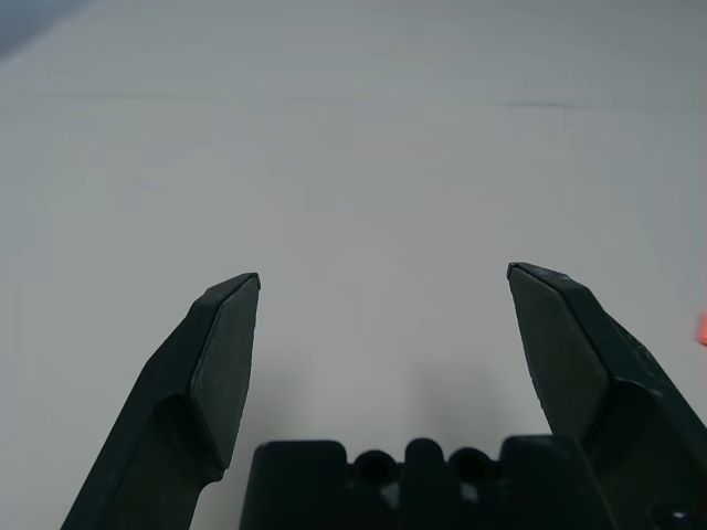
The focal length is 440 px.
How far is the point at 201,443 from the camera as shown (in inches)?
3.37

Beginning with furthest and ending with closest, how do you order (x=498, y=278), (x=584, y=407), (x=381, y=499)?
(x=498, y=278) > (x=584, y=407) > (x=381, y=499)

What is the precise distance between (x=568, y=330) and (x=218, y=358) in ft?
0.250

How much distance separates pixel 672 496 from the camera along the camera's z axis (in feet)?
0.229

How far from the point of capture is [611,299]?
0.242m

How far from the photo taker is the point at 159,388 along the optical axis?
7.9 centimetres

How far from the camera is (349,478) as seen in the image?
0.212 feet

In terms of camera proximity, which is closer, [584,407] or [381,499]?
[381,499]

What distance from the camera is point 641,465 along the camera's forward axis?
0.076 m

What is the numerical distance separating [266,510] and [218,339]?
0.041 metres

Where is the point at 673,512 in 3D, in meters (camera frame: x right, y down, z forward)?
(0.046, 0.036, 0.063)

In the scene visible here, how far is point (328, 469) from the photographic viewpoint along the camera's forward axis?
0.066 metres

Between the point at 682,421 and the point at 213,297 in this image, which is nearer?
the point at 682,421

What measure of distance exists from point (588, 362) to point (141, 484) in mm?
85

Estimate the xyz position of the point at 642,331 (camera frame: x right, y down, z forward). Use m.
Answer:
(0.150, 0.034, 0.226)

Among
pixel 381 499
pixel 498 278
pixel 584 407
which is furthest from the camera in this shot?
pixel 498 278

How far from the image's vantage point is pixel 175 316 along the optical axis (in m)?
0.215

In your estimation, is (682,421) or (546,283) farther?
(546,283)

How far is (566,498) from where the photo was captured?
0.060m

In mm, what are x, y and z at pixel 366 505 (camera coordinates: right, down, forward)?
(2, 34, 61)

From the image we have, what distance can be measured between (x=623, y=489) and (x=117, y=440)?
0.090 m

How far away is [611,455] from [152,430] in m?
0.084
